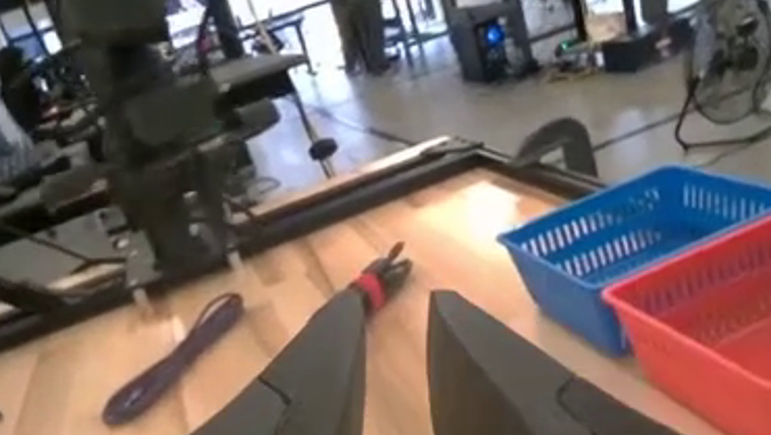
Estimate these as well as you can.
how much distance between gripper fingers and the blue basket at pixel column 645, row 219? 17.5 inches.
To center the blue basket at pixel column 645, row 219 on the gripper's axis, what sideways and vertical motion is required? 8.6 inches right / 5.0 inches down.
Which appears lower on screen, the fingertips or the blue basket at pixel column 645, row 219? The fingertips.
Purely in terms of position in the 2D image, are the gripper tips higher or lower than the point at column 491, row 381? Higher.
